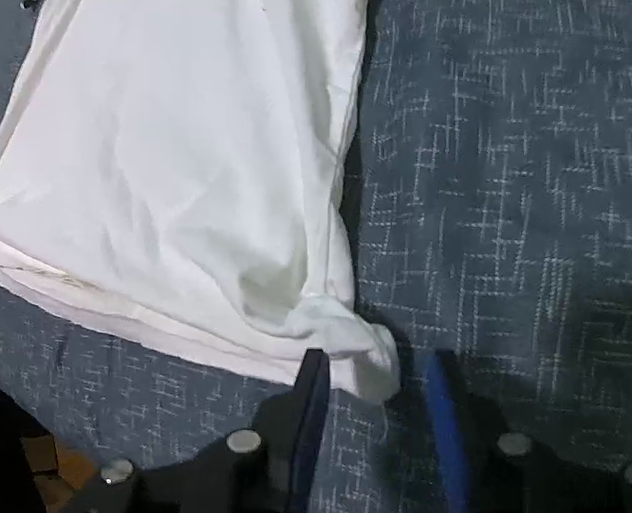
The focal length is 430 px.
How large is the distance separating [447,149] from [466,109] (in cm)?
2.0

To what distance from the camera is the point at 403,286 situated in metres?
0.150

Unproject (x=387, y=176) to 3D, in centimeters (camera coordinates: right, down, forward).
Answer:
(2.7, -3.1, 16.3)

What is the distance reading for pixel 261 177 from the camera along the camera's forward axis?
0.189 metres

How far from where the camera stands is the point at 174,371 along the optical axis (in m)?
0.203

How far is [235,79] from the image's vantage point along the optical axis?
8.36 inches

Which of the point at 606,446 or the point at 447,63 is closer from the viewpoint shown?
the point at 606,446

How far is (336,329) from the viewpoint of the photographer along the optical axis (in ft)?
0.479

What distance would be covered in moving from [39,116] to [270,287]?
1.042ft

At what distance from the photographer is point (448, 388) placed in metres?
0.098

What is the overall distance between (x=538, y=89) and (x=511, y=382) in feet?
0.368

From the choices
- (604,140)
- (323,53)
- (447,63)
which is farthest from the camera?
(323,53)

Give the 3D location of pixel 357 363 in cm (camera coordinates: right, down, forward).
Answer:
(1.4, 3.7, 14.3)

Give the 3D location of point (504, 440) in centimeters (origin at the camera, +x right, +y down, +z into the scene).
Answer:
(3.6, 3.6, 7.2)

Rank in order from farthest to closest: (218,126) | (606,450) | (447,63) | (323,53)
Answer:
1. (218,126)
2. (323,53)
3. (447,63)
4. (606,450)

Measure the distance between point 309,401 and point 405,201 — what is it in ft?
0.292

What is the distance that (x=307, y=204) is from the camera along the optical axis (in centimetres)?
16.9

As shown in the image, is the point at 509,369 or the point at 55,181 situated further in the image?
the point at 55,181

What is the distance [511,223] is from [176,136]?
18.0cm

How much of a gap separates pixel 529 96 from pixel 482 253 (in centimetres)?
6.7

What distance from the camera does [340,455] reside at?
0.154 metres

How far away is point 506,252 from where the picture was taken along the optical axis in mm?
136

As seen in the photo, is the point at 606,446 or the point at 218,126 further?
the point at 218,126
